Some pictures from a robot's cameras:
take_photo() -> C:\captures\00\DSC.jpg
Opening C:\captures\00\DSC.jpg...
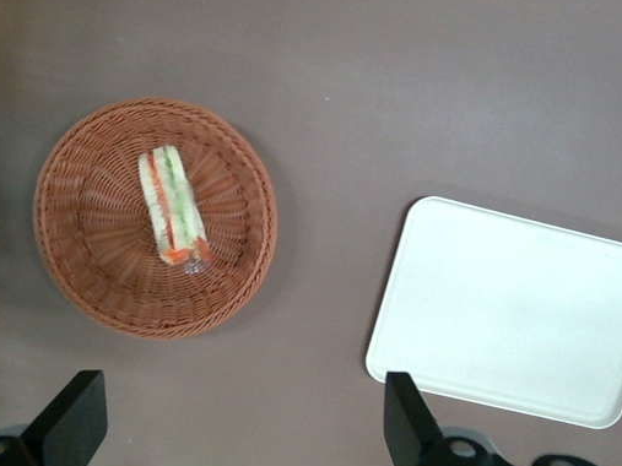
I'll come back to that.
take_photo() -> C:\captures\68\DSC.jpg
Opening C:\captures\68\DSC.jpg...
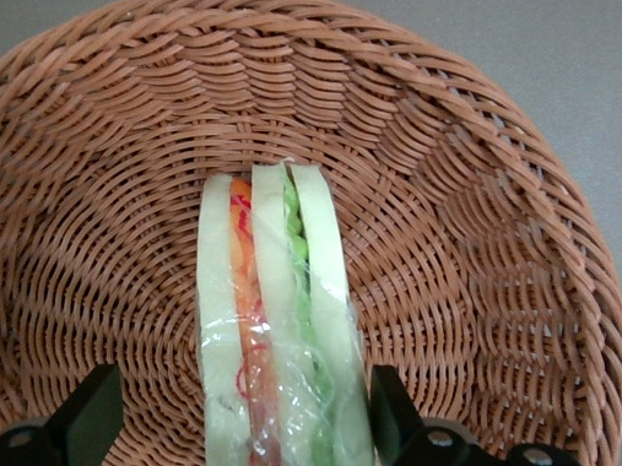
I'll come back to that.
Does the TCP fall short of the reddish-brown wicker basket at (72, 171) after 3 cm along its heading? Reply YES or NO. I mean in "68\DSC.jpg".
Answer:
YES
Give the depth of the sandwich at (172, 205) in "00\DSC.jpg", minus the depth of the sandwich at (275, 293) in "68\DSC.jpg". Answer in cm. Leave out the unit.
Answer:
36.9
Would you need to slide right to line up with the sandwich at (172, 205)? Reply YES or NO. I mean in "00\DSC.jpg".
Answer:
NO
